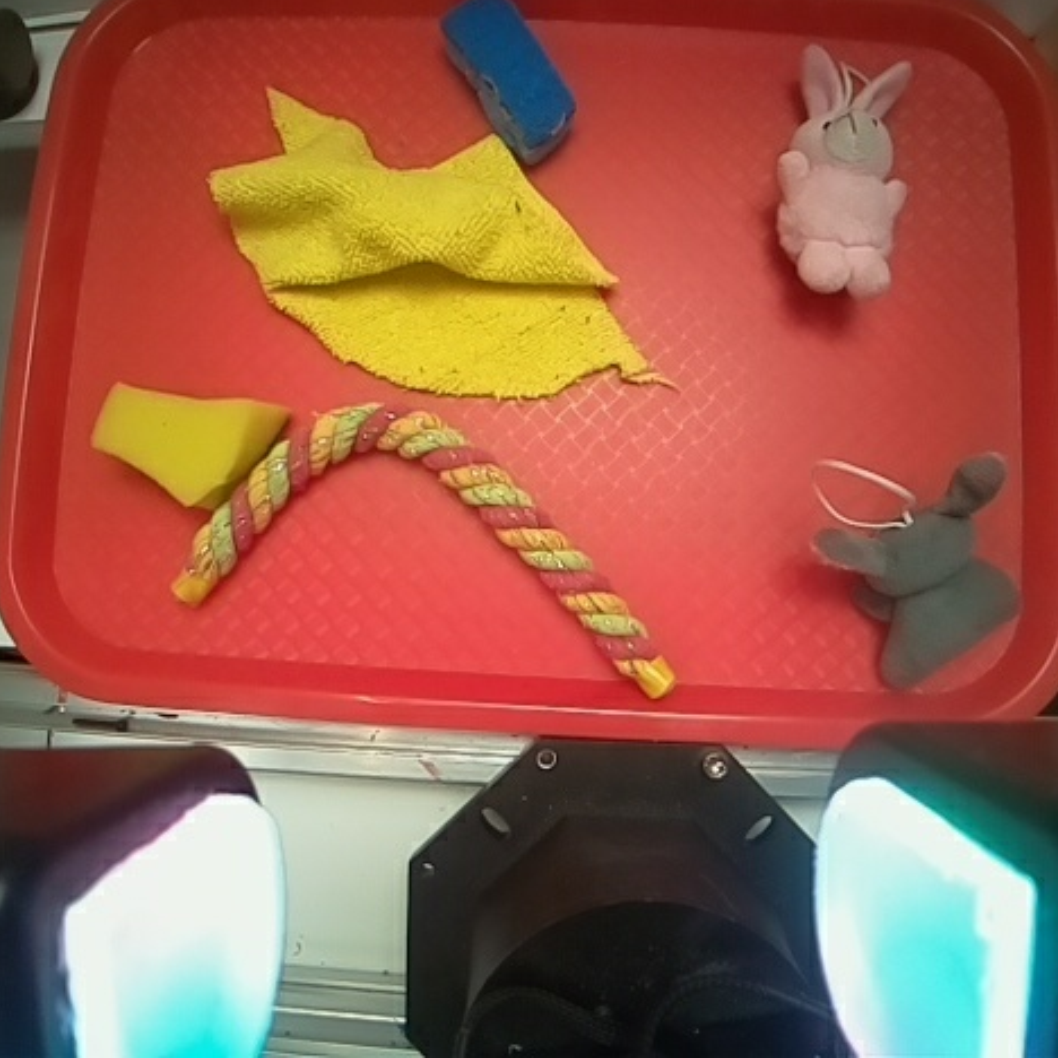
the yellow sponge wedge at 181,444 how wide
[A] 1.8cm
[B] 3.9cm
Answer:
[B] 3.9cm
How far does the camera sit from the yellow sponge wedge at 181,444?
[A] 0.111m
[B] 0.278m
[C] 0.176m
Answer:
[B] 0.278m
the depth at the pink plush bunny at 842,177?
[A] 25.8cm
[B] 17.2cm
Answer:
[A] 25.8cm
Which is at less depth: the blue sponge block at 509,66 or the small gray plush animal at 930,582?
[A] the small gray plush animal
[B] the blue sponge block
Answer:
[A] the small gray plush animal
